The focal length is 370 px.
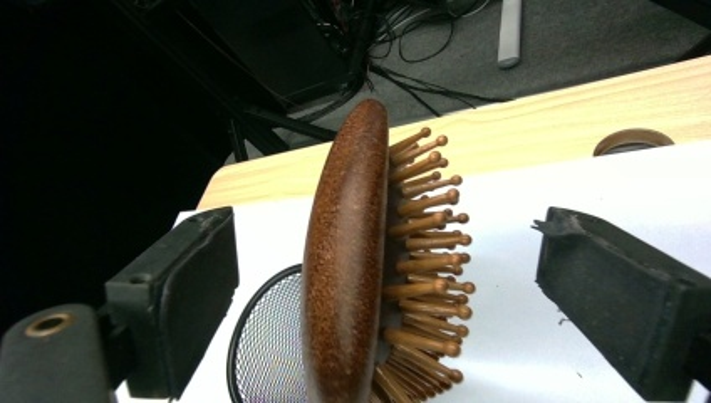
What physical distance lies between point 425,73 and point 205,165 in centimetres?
98.4

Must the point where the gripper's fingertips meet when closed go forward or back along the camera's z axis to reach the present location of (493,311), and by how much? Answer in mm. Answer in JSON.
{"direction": "forward", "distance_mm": 130}

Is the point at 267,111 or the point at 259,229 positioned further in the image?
the point at 267,111

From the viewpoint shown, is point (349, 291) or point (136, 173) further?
point (136, 173)

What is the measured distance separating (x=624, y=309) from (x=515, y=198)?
0.220m

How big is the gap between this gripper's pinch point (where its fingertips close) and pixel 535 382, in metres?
0.169

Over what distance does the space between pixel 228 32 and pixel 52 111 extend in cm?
66.5

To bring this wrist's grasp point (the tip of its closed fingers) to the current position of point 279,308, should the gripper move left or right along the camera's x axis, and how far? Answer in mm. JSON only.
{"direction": "left", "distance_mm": 56}

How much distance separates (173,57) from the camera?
127.9cm

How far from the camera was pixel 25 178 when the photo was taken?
0.998 m

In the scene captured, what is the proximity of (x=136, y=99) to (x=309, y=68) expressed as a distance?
0.691 metres

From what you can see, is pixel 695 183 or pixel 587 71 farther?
pixel 587 71

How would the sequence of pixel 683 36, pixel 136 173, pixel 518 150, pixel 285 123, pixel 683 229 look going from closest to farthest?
pixel 683 229, pixel 518 150, pixel 683 36, pixel 136 173, pixel 285 123

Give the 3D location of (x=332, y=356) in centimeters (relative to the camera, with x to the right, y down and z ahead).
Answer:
(-0.4, 3.0, 7.0)

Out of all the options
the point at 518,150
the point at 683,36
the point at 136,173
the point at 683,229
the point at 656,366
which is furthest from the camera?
the point at 136,173

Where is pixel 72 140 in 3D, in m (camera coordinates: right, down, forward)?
(-0.858, -0.185, 1.101)

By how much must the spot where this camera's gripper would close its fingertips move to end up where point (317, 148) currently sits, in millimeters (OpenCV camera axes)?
(-58, -76, 372)

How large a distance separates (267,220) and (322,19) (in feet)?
4.376

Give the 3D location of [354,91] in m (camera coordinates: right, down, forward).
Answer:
(-0.001, -0.494, 1.648)

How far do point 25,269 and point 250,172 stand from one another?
0.908 m

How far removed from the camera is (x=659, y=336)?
0.202 feet

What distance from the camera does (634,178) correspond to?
0.238m

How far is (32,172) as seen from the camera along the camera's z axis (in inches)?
39.80

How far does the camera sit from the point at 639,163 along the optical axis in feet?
0.791

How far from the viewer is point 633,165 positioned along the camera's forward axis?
24.3 centimetres

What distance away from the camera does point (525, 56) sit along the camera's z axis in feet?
4.000

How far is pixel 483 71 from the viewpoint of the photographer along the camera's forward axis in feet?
4.218
